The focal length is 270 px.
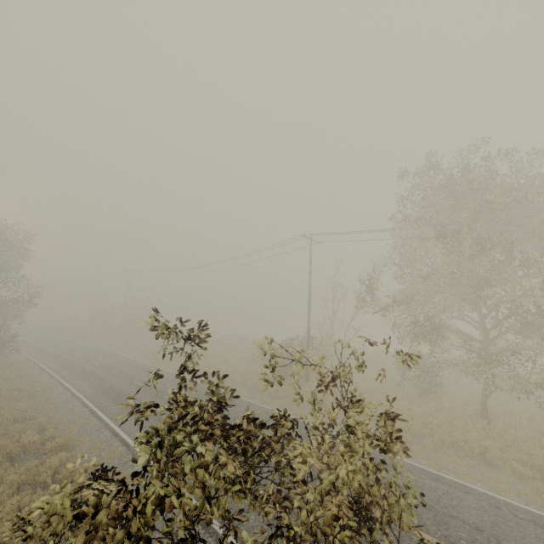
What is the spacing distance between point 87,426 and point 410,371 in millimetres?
18377

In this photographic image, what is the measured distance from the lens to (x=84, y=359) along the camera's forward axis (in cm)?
2877

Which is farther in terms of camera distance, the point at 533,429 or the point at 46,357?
the point at 46,357

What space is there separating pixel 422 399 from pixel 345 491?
18926mm

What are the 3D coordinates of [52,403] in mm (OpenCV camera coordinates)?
(-13834, 8268, 17125)

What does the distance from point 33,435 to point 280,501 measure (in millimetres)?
13983

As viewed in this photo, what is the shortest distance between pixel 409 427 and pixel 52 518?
16068 millimetres

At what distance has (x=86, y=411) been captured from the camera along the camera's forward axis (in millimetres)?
15789

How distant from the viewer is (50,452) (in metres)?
11.2

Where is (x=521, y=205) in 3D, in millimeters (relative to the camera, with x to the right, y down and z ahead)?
(11601, -3103, 12648)

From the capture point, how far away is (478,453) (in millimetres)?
12000

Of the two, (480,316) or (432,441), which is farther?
(480,316)

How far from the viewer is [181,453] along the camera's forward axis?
267cm

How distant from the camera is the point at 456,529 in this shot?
7500mm

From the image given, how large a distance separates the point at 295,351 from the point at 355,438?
59.8 ft

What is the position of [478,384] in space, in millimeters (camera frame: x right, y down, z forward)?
(15689, 8572, 20703)

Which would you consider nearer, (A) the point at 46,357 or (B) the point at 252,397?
(B) the point at 252,397

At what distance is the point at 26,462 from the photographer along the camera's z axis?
10.9 m

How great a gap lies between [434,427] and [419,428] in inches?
46.6

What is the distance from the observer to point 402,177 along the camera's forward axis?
50.8 ft

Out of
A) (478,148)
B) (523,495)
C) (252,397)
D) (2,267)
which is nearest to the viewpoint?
(523,495)

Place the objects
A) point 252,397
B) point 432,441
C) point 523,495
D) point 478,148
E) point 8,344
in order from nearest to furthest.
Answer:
point 523,495, point 432,441, point 478,148, point 252,397, point 8,344
